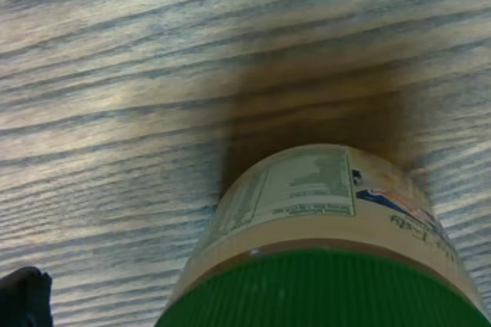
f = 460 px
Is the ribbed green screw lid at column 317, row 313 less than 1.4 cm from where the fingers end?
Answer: No
